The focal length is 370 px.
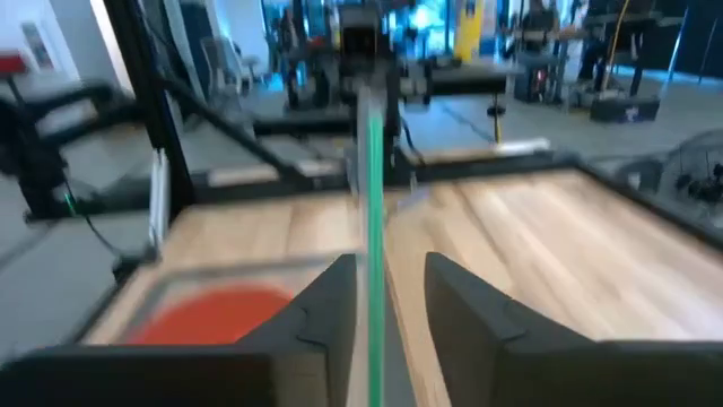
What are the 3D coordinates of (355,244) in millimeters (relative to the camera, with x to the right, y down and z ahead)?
(-6, 54, 512)

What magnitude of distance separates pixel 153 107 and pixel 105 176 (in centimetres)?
367.8

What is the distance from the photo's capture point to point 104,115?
63.7 centimetres

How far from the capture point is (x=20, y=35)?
3832 mm

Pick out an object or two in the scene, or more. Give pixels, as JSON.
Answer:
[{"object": "green stick", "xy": [372, 204]}]

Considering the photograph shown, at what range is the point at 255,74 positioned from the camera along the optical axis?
202.73 inches

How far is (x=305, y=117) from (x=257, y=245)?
55.4 centimetres

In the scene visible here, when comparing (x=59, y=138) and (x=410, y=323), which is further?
(x=59, y=138)

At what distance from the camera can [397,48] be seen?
0.47 m

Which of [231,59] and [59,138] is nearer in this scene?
[59,138]

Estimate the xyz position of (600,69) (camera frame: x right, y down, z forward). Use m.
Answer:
(3.098, -1.758, 4.650)

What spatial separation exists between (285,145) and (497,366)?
38.30 inches

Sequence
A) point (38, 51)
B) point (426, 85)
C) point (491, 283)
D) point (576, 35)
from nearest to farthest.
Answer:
point (491, 283) < point (426, 85) < point (38, 51) < point (576, 35)

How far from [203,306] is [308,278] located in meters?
0.15

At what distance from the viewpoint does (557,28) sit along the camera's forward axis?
472.6cm

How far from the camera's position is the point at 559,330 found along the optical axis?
62mm

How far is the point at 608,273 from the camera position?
1.367 ft

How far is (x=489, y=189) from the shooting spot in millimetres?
643
